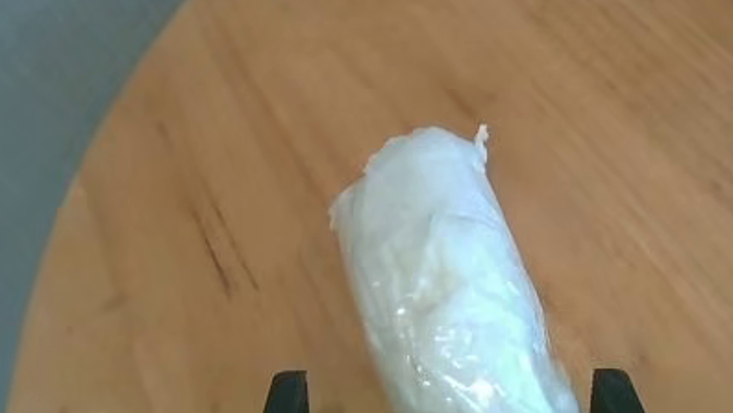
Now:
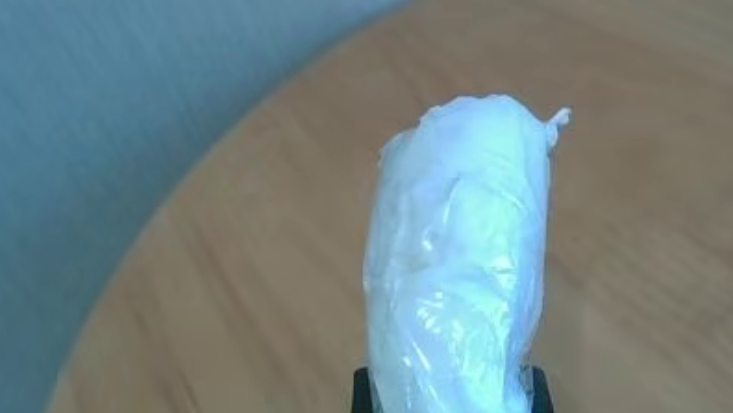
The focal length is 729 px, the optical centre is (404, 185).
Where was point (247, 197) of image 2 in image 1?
[283, 2]
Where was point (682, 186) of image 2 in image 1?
out of view
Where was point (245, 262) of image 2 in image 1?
[281, 76]
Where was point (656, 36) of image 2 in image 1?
out of view
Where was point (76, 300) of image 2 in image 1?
[81, 100]
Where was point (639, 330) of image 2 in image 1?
[729, 198]
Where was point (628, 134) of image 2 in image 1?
out of view
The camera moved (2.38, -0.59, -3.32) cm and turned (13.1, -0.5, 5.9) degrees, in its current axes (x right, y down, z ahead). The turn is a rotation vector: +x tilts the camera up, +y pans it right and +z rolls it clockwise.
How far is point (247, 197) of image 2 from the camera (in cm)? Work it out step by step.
In image 1: (283, 2)
Lens distortion: small
Without the rotation = (283, 2) rotated by (-13.1, 0.5, -5.9) degrees = (284, 185)
Shift in x = 284 − 247 = 37 px
Pixels from centre = 284 − 404 = -120 px
Depth = (focal length × move right − pixels from centre × move ahead) ÷ shift = (729 × 2.38 − (-120) × (-3.32)) ÷ 37 = (1735.02 − 398.4) ÷ 37 = 1336.62 ÷ 37 = 36.1 cm
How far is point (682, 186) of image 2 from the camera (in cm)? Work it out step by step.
In image 1: out of view, so can't triangulate
Depth by eye ≈ 29.3 cm
